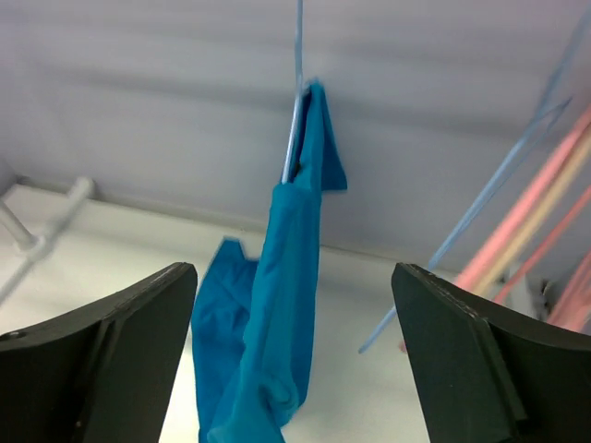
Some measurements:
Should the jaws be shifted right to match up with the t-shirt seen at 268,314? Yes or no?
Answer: no
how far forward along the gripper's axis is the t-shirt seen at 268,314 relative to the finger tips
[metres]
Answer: Roughly 0.053m ahead of the tips.
